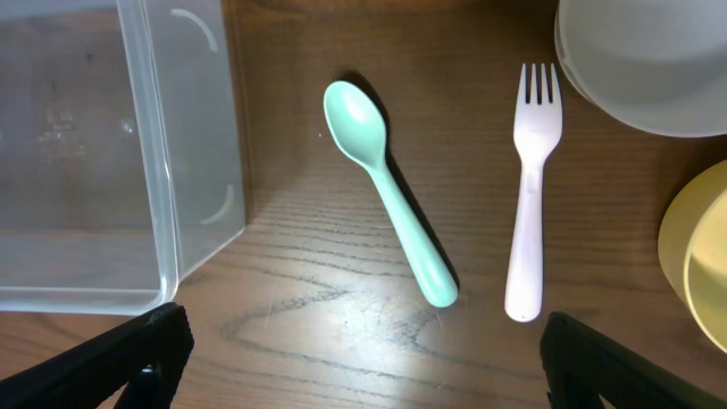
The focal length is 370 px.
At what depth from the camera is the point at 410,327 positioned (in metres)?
0.259

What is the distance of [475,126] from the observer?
223 millimetres

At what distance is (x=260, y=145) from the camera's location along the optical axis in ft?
0.824

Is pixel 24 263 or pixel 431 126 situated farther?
pixel 24 263

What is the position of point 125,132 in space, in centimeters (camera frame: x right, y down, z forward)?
(-17.1, -5.2, 26.7)

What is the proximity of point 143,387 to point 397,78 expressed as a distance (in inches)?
7.85

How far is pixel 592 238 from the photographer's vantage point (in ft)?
0.734

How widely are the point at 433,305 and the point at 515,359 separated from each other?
0.218 ft

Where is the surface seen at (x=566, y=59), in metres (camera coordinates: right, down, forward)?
(0.102, -0.071, 0.181)

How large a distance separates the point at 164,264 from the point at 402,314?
0.520 feet

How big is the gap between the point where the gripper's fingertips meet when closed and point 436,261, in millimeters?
152

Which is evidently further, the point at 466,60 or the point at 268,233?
the point at 268,233

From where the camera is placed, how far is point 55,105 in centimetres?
27.3

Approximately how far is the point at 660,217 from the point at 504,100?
11.4 cm

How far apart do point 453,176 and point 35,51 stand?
0.312 metres

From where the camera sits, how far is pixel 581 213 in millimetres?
222

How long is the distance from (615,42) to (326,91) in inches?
6.44

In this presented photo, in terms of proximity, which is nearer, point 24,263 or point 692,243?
point 692,243

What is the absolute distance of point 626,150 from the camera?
0.211 metres

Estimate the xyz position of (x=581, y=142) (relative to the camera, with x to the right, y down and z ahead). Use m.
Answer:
(0.129, -0.035, 0.214)

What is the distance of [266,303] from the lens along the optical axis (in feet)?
0.907

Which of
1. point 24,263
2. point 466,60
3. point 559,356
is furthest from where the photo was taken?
point 24,263

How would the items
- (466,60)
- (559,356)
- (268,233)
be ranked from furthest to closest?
(268,233) > (466,60) > (559,356)

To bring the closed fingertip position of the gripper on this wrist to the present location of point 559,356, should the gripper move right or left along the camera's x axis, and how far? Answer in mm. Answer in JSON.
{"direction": "right", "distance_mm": 47}

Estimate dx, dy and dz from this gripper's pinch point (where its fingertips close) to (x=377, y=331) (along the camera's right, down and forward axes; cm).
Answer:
(1.3, 5.7, 16.9)

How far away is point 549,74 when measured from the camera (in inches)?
8.24

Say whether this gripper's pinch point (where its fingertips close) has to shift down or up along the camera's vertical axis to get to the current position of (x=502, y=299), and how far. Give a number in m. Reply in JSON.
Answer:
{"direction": "down", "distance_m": 0.028}
